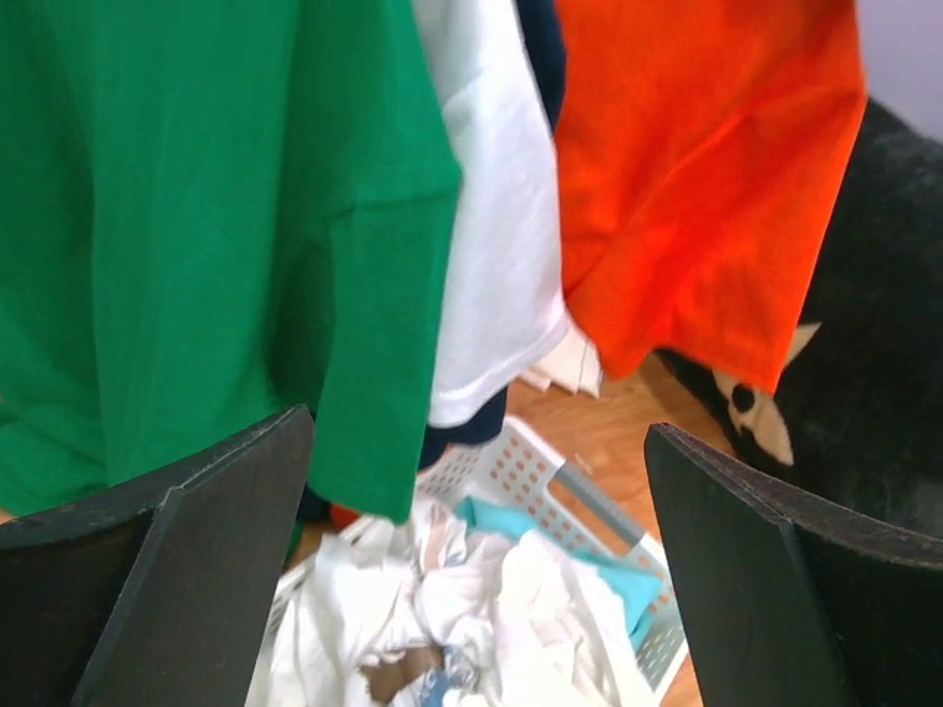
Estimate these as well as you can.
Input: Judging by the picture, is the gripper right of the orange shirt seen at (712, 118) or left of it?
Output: left
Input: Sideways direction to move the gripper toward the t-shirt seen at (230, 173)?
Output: left
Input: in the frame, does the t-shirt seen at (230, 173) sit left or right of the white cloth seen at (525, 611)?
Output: left
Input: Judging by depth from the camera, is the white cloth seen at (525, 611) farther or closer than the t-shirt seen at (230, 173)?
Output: farther
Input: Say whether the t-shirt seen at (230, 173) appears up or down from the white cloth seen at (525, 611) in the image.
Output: up
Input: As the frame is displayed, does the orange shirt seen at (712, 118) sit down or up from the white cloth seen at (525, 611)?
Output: up
